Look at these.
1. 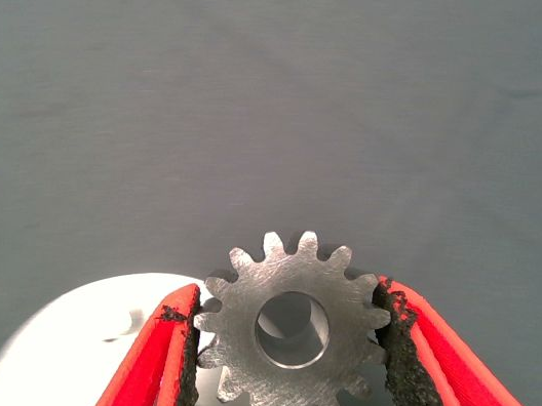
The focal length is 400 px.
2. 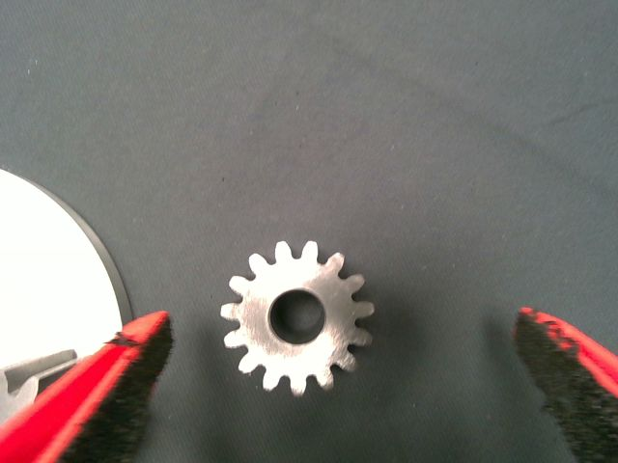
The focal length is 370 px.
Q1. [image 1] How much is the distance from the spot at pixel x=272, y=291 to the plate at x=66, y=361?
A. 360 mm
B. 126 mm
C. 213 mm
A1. B. 126 mm

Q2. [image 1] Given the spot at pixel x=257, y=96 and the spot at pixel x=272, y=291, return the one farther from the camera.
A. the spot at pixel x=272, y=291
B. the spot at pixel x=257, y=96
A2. B. the spot at pixel x=257, y=96

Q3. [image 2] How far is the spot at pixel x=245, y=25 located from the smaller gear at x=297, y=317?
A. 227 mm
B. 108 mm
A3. B. 108 mm

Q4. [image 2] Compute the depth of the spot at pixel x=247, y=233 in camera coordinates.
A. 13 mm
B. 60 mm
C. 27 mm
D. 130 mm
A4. D. 130 mm

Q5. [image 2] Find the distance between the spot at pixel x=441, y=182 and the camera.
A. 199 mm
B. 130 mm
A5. B. 130 mm

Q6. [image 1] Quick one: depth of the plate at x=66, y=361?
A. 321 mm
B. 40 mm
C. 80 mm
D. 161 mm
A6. D. 161 mm

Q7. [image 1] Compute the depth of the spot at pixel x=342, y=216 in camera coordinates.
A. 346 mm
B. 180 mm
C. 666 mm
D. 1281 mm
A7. B. 180 mm

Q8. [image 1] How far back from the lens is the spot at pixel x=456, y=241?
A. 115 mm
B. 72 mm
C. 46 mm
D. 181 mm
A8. D. 181 mm

